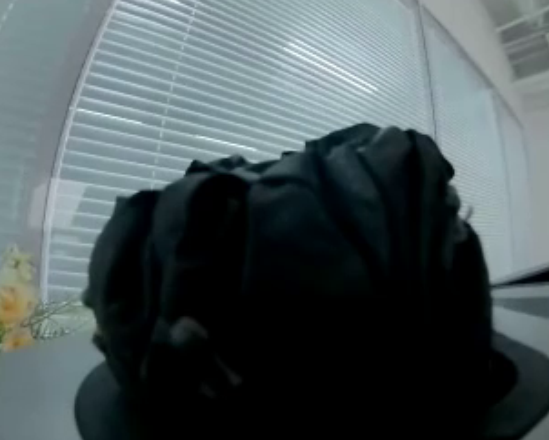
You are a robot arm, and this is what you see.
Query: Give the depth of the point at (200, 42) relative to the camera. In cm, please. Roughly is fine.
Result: 48 cm.
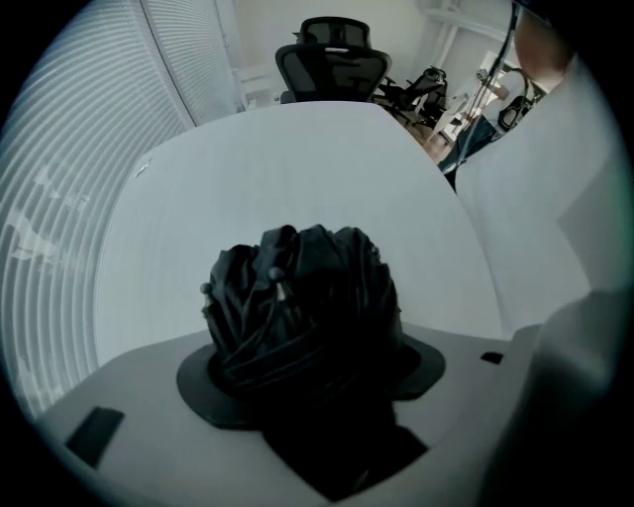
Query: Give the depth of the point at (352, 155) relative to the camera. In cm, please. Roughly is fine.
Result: 18 cm.
